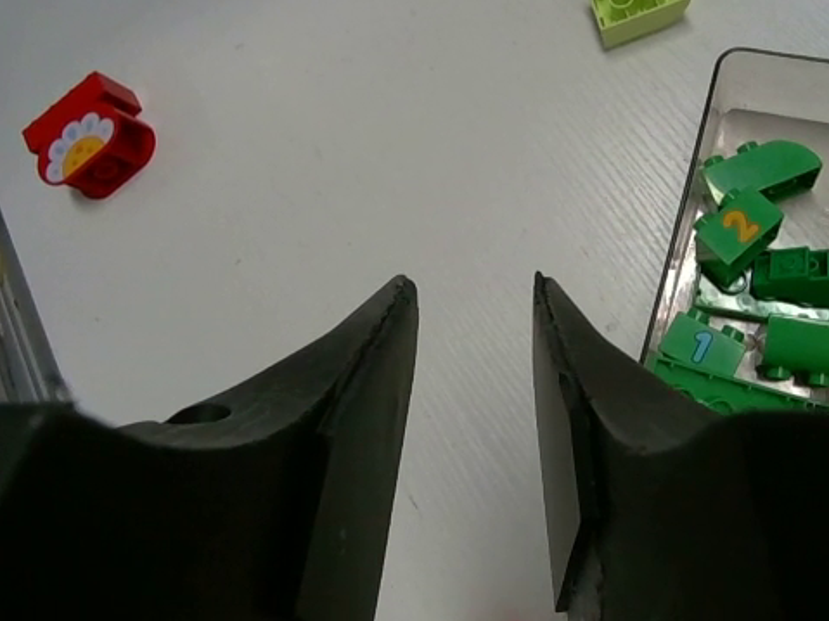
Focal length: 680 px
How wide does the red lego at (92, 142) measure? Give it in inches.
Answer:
Close to 2.9 in.
